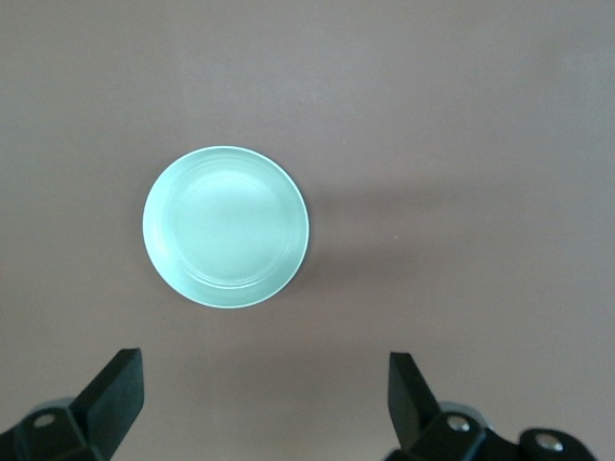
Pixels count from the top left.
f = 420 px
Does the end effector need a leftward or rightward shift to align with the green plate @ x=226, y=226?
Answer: Left.
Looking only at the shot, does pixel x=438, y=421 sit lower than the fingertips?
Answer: Yes.
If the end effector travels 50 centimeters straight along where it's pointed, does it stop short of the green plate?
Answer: No.
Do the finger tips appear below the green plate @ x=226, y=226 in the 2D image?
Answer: Yes.
